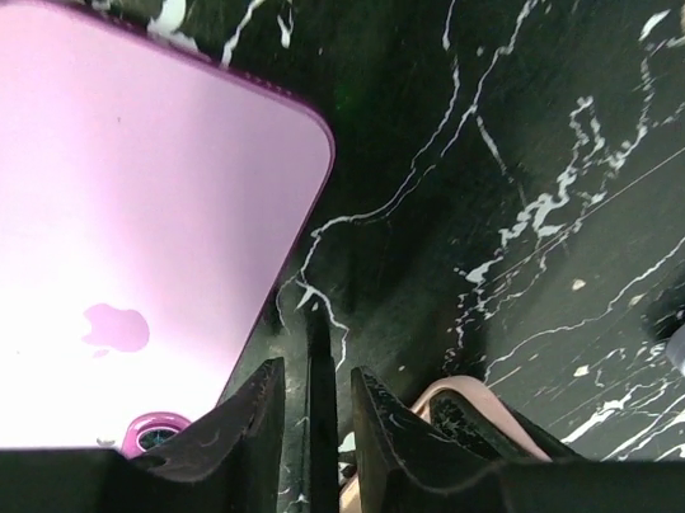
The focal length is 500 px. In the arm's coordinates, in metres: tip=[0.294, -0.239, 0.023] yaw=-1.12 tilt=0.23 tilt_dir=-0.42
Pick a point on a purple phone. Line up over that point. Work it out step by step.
Purple phone: at (122, 230)
Where the gripper would land: (320, 373)
Offset right in the picture ≈ -0.046 m
Offset up in the picture ≈ 0.050 m
Picture right, in the arm's axes = (cos(yaw), sin(yaw)) = (cos(-1.12), sin(-1.12)) = (0.436, -0.900)
Picture up, in the arm's axes = (-sin(yaw), cos(yaw)) = (0.900, 0.436)
Move = offset right × picture right + offset up × picture up = -0.046 × (0.436, -0.900) + 0.050 × (0.900, 0.436) = (0.025, 0.063) m
New position = tip + move = (0.294, -0.239) + (0.025, 0.063) = (0.319, -0.176) m
Distance to move = √(0.025² + 0.063²) = 0.068 m
Lined up already (within 0.02 m)? 0.068 ≥ 0.02, so no
